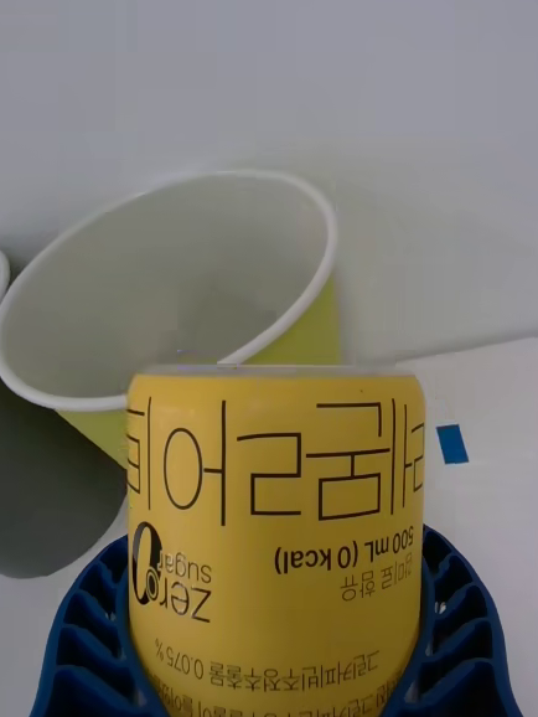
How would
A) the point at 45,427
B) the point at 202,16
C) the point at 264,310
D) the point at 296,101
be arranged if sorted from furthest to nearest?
the point at 264,310
the point at 45,427
the point at 296,101
the point at 202,16

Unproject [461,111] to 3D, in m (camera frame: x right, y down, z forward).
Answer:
(0.122, -0.157, 0.311)

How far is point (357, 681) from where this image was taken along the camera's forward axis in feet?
0.27

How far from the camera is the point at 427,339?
469 mm

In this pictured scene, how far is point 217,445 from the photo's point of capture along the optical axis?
79 mm

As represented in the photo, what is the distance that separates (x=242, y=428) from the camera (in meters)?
0.08

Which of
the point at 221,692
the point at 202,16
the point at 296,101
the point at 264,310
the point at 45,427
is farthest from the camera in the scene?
the point at 264,310

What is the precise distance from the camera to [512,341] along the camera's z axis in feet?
1.49

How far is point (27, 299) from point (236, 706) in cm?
27.7

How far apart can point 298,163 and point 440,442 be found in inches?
9.77

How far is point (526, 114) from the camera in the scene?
0.31 m

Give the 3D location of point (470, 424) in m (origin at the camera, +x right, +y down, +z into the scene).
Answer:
(0.170, 0.056, 0.409)

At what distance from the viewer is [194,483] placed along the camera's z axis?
0.266 feet

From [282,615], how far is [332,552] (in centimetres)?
1.3

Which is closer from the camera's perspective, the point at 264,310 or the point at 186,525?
the point at 186,525

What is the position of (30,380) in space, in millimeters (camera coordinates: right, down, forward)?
(-120, 11, 244)

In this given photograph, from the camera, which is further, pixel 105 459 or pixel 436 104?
pixel 105 459

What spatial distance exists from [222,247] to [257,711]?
0.32 m

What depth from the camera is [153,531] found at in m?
0.09

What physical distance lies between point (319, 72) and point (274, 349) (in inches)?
7.27

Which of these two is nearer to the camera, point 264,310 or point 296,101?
point 296,101

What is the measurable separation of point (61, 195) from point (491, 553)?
395 mm

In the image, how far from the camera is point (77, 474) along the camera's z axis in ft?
1.24
